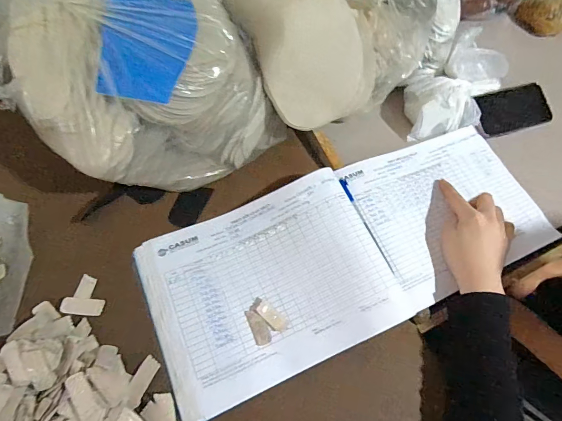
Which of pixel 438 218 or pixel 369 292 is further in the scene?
pixel 438 218

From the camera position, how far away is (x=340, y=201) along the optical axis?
1.427 feet

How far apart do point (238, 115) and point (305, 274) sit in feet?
0.66

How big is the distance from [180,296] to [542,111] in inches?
25.06

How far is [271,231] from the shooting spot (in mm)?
435

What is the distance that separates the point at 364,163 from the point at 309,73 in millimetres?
157

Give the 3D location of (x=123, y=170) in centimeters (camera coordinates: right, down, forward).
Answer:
(-16.9, -4.3, 36.6)

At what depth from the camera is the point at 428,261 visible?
0.43 m

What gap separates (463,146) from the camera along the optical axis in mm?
527

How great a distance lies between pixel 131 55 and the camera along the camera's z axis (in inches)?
12.63

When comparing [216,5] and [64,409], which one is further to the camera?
[216,5]

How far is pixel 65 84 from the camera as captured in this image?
328 mm

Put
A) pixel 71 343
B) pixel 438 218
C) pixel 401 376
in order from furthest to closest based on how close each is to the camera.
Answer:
pixel 438 218 → pixel 401 376 → pixel 71 343

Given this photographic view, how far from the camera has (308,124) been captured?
423mm

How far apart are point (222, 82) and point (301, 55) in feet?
0.31

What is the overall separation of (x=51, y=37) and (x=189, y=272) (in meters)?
0.28

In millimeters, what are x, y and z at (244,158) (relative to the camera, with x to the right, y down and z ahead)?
(-48, -68, 448)

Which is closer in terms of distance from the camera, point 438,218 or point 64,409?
point 64,409

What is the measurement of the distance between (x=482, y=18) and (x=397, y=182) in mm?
470

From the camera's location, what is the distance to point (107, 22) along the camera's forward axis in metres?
0.32

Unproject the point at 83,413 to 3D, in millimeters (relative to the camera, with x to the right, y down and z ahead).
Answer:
(-184, 189, 317)

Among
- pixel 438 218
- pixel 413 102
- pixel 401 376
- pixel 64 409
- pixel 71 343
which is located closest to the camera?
pixel 64 409

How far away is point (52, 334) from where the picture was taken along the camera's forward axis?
1.167ft
